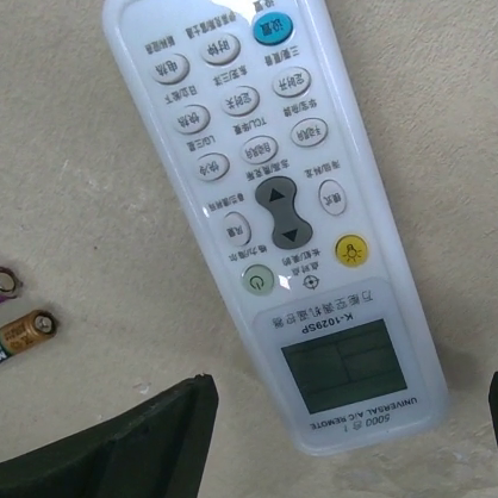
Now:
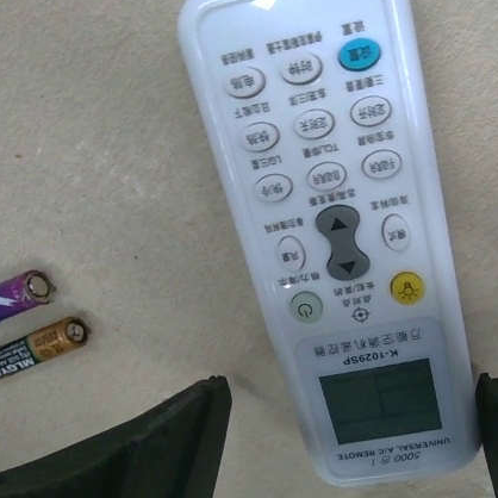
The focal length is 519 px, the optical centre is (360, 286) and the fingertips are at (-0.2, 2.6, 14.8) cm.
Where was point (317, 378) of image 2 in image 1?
[279, 349]
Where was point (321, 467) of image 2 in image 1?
[295, 438]
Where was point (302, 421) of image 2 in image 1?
[270, 393]
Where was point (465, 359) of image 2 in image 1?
[420, 317]
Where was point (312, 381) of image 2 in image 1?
[275, 353]
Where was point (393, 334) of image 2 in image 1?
[345, 298]
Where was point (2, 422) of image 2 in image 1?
out of view
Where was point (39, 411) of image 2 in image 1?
[19, 405]
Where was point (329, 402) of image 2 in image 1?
[295, 372]
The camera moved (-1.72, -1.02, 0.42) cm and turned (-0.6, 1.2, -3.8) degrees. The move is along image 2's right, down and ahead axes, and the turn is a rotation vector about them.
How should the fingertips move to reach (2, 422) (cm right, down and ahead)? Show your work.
Same point in image 1: out of view, so can't triangulate
Estimated depth: about 17.2 cm
Right of the camera: about -12.0 cm
Down from the camera: about 4.6 cm
Offset = (right, down, depth) - fingertips = (-12.0, 4.6, 17.2) - (-0.2, 2.6, 14.8) = (-11.8, 2.0, 2.4) cm
Would the fingertips close on that exact spot? no
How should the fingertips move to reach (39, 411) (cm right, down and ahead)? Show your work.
Same point in image 1: (19, 405)
Lens distortion: small
Without the rotation = (19, 405) rotated by (0.6, -1.2, 3.8) degrees = (-3, 377)
Parallax in x = -3 - 39 = -42 px
Pixels from centre = -3 - 360 = -363 px
Depth = (focal length * move right - pixels from centre * move ahead) / parallax = (519 * (-1.72) - (-363) * 0.42) / (-42) = (-892.68 - (-152.46)) / (-42) = -740.22 / (-42) = 17.6 cm
Right of the camera = (x - centre x) * depth / focal length = (39 - 360) * 17.6 / 519 = -10.9 cm
Down from the camera = (y - centre y) * depth / focal length = (411 - 286) * 17.6 / 519 = 4.2 cm
Offset = (right, down, depth) - fingertips = (-10.9, 4.2, 17.6) - (-0.2, 2.6, 14.8) = (-10.7, 1.6, 2.8) cm
Would the fingertips close on that exact spot? no
